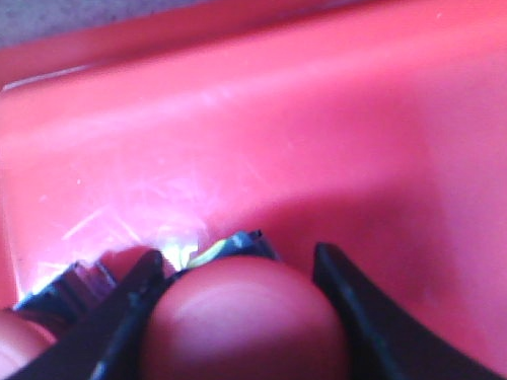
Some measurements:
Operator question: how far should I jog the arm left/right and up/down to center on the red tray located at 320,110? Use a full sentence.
In its own frame, the gripper should go toward the red tray located at 320,110 by 2.7 cm right and 2.1 cm up.
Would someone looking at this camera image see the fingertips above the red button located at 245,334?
Yes.
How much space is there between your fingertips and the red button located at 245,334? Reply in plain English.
Straight-line range from the fingertips to the red button located at 245,334: 3.5 cm.
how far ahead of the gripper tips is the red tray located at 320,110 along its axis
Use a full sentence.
The forward distance from the fingertips along the gripper's axis to the red tray located at 320,110 is 7.4 cm.
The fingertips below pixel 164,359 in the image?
No.
